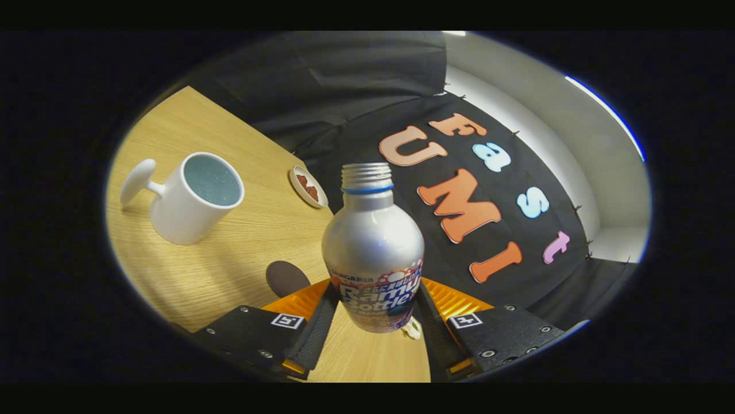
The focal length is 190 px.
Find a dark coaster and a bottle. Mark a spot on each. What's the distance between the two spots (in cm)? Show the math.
Dark coaster: pixel (287, 279), depth ≈ 24.3 cm
Bottle: pixel (374, 239), depth ≈ 9.6 cm
Offset across the image ≈ 16.0 cm
Depth offset = 24.3 − 9.6 = 14.7 cm
Distance = √(offset across the image² + depth offset²) = √(16.0² + 14.7²) = 21.7 cm
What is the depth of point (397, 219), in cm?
10.4
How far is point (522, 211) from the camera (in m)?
0.83
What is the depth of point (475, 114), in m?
1.02
